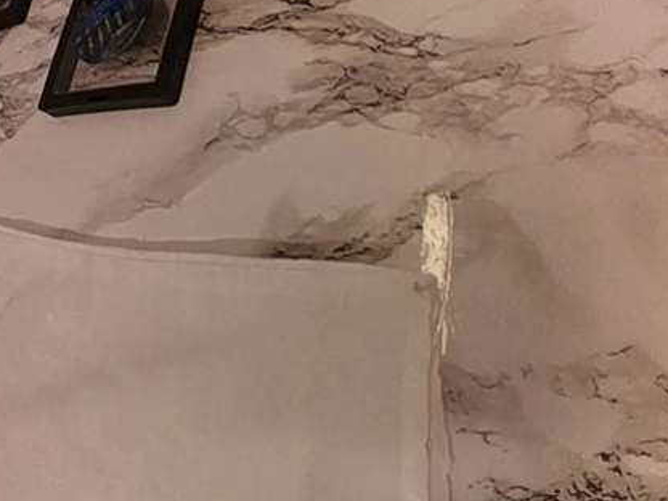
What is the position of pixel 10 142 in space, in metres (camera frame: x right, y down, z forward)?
(-0.153, -0.053, 0.230)

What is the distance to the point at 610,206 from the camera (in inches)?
6.48

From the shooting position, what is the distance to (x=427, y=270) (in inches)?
6.82

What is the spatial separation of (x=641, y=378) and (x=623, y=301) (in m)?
0.025

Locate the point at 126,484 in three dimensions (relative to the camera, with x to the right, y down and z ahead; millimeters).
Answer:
(-74, 82, 175)

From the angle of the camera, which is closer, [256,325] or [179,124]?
[256,325]

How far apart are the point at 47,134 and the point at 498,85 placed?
0.626 ft

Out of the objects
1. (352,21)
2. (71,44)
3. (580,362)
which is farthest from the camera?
(71,44)

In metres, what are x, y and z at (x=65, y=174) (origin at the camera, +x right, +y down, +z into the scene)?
(-0.113, -0.033, 0.214)

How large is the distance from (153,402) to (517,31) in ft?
0.608

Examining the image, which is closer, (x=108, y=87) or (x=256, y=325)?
(x=256, y=325)

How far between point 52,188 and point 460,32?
0.175 metres

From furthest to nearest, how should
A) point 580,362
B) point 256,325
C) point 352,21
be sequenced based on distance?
point 352,21
point 256,325
point 580,362

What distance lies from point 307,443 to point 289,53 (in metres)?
0.141

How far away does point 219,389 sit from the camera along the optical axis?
0.575 feet

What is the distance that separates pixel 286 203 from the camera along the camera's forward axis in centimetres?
18.9

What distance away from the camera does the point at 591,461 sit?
5.84 inches

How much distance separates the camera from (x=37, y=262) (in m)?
0.203

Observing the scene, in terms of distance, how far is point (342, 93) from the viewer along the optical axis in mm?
194

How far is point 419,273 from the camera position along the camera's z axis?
0.173 meters

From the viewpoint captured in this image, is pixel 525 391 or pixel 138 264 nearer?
pixel 525 391

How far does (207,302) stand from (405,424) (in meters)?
0.076

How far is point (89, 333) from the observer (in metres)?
0.190
